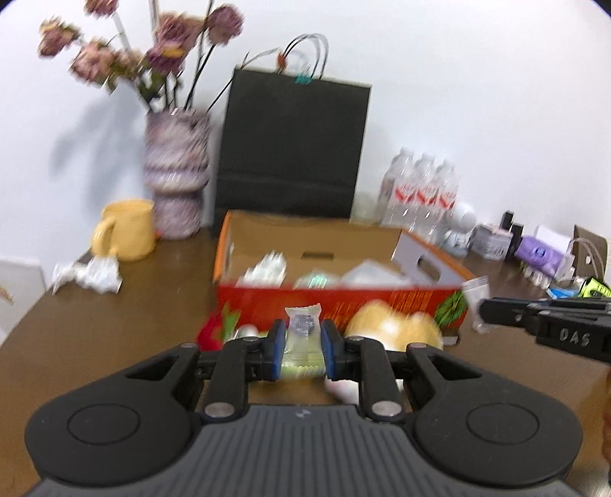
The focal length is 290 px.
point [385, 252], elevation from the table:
2.1 centimetres.
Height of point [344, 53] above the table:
41.8 centimetres.
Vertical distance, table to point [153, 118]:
22.7 centimetres.
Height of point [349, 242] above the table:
3.6 centimetres.
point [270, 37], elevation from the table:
42.8 centimetres.
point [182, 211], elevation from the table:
5.3 centimetres.
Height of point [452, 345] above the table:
0.0 centimetres.
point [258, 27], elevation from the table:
45.0 centimetres.
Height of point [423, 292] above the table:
6.5 centimetres.
